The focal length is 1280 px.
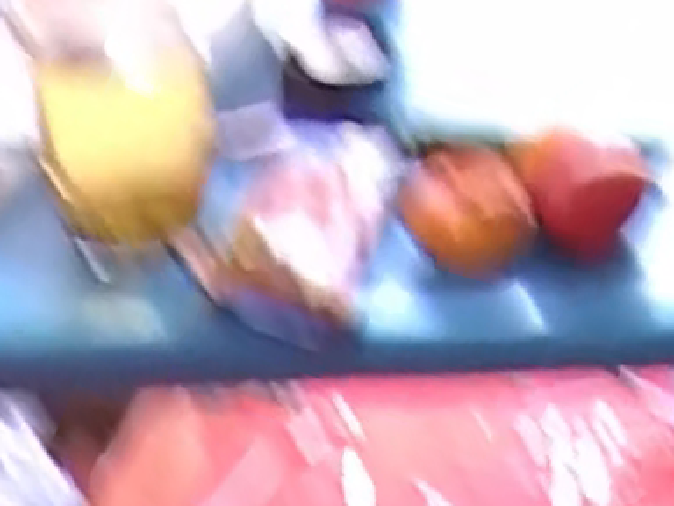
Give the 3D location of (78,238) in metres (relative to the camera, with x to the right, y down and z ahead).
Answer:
(-0.115, -0.006, 0.598)

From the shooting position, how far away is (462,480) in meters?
1.169

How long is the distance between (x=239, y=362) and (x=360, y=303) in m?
0.059

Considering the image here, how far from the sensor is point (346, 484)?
1.211 meters

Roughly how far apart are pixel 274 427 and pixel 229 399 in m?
0.052

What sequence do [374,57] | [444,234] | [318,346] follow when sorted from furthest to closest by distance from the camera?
[374,57] > [444,234] > [318,346]

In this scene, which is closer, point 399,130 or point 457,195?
point 457,195

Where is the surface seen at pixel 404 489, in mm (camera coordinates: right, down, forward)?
(62, 218, 1172)

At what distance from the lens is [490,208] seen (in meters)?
0.567

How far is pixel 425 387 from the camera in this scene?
1.153 m

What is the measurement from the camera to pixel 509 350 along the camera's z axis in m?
0.558

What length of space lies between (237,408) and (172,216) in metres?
0.667

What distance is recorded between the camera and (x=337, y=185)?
0.632 m

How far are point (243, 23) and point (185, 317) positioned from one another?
306 millimetres

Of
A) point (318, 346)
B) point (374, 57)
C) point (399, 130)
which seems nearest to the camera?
point (318, 346)

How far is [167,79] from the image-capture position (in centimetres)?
59.8

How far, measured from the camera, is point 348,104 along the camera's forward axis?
702 millimetres

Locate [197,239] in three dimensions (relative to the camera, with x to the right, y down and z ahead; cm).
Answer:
(-5.9, -0.5, 56.6)

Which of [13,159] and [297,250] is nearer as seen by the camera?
[297,250]

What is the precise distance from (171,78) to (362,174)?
11.2cm

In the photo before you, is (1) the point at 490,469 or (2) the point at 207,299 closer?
(2) the point at 207,299

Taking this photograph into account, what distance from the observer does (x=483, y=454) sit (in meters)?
1.159

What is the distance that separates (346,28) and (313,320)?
0.880 ft
